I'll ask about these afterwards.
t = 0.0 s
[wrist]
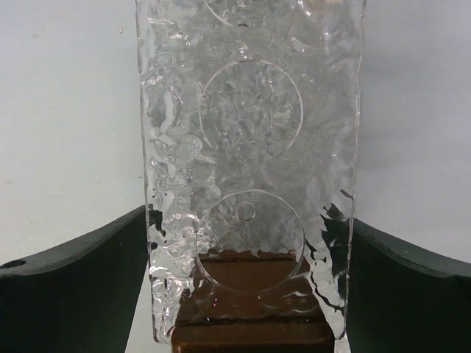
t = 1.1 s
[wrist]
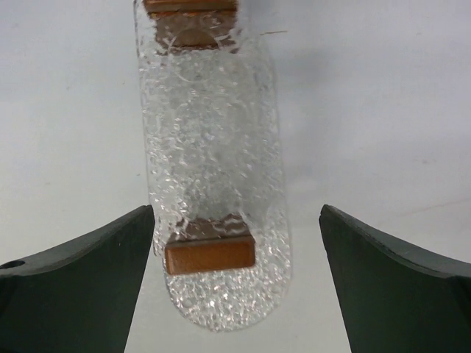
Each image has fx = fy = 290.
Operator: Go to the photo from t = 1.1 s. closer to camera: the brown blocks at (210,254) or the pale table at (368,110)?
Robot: the brown blocks
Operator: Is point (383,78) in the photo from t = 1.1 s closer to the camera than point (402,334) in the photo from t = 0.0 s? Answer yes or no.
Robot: no
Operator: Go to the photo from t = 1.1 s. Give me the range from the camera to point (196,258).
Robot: approximately 7.2 in
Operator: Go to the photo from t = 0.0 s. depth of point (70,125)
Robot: approximately 6.5 in
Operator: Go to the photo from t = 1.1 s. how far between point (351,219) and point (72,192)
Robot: approximately 9.2 in
